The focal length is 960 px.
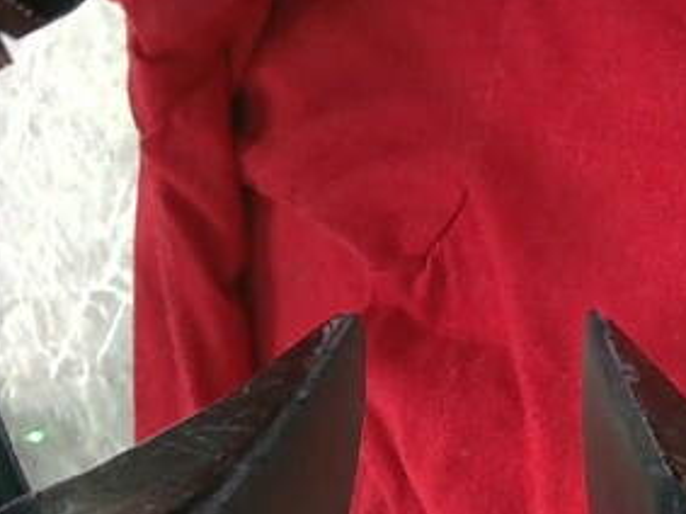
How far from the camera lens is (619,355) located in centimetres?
12.0

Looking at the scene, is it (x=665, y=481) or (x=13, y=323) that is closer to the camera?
(x=665, y=481)

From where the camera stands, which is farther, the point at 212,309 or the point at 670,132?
the point at 212,309

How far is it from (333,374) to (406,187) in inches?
4.93

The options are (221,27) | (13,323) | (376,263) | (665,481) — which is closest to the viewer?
(665,481)

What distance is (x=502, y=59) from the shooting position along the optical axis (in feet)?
0.687

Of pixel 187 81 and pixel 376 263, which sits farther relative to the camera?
pixel 187 81

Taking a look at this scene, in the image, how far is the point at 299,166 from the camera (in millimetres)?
282

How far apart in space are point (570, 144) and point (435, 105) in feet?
0.151

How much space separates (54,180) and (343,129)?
28.9 cm

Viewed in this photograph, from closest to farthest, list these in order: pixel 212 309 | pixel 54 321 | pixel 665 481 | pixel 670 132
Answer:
pixel 665 481 → pixel 670 132 → pixel 212 309 → pixel 54 321

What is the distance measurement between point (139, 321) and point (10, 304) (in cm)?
26.1

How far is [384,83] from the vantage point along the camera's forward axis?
247 millimetres

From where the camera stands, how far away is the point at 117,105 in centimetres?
42.6

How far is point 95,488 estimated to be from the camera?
8.8cm

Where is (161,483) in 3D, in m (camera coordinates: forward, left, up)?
(0.088, 0.015, -0.020)

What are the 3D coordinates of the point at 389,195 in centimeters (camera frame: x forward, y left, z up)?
(25.0, -1.2, 1.6)

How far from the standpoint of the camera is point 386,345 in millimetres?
247

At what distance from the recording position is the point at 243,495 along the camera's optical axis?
0.087 meters

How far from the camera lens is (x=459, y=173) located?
0.748 feet

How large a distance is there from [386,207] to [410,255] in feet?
0.050

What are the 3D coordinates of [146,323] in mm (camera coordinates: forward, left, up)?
(389, 75, -25)

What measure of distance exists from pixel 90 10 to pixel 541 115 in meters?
0.292
